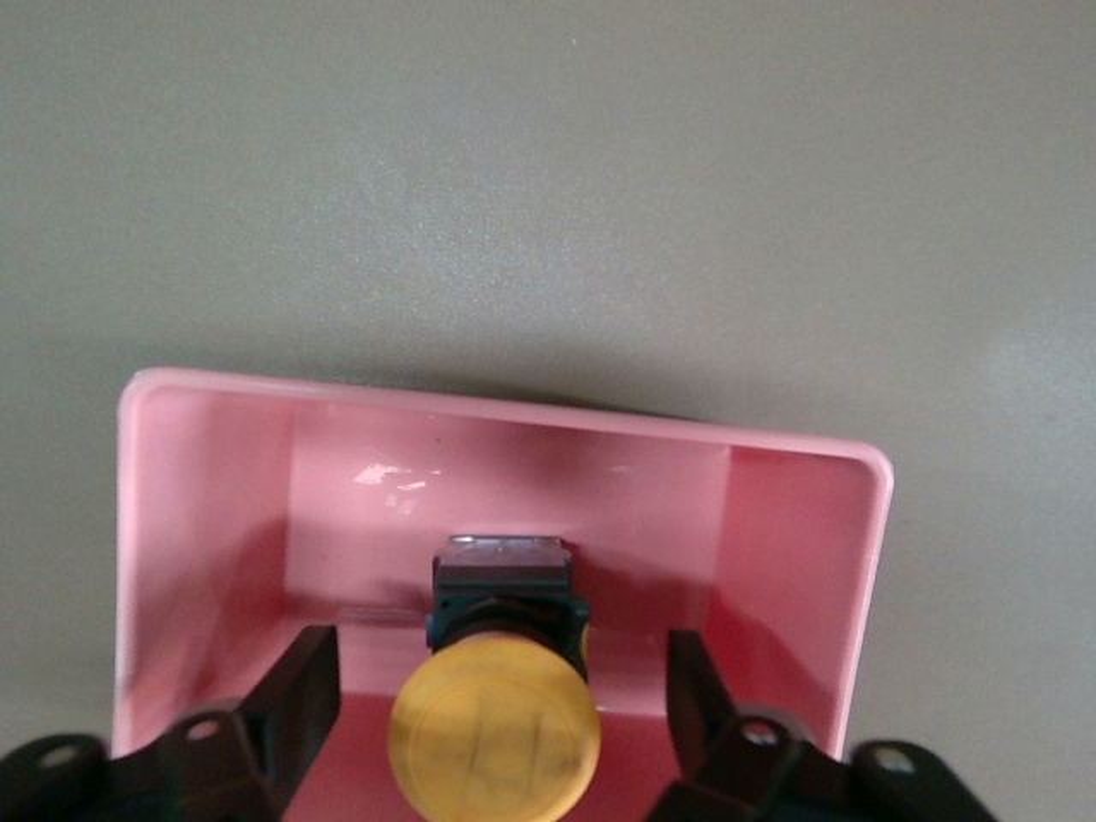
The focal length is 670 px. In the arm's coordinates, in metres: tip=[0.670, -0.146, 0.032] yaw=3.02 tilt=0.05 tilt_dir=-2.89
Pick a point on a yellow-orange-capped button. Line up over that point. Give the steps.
Yellow-orange-capped button: at (495, 732)
Where the gripper would land: (508, 654)
Gap right in the image ~ -0.002 m
Gap up in the image ~ 0.006 m, after correcting for the viewing angle (in raw pixels, the point is below the landing spot)
Image right, in the arm's axes = (cos(yaw), sin(yaw)) = (cos(3.02), sin(3.02)) = (-0.993, 0.121)
Image up, in the arm's axes = (-sin(yaw), cos(yaw)) = (-0.121, -0.993)
Move = gap right * image right + gap up * image up = -0.002 * (-0.993, 0.121) + 0.006 * (-0.121, -0.993) = (0.001, -0.006) m
Goal = tip + move = (0.670, -0.146) + (0.001, -0.006) = (0.671, -0.152) m
Distance to move = sqrt(0.001**2 + (-0.006)**2) = 0.006 m
Lined up before the move (within 0.02 m)? 0.006 < 0.02, so yes
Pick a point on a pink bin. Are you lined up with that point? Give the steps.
Pink bin: at (773, 516)
Where the gripper would land: (508, 654)
Gap right in the image ~ 0.069 m
Gap up in the image ~ 0.031 m
Image right, in the arm's axes = (cos(yaw), sin(yaw)) = (cos(3.02), sin(3.02)) = (-0.993, 0.121)
Image up, in the arm's axes = (-sin(yaw), cos(yaw)) = (-0.121, -0.993)
Move = gap right * image right + gap up * image up = 0.069 * (-0.993, 0.121) + 0.031 * (-0.121, -0.993) = (-0.072, -0.022) m
Goal = tip + move = (0.670, -0.146) + (-0.072, -0.022) = (0.598, -0.168) m
Distance to move = sqrt((-0.072)**2 + (-0.022)**2) = 0.075 m
Lined up (within 0.02 m)? 0.075 >= 0.02, so no
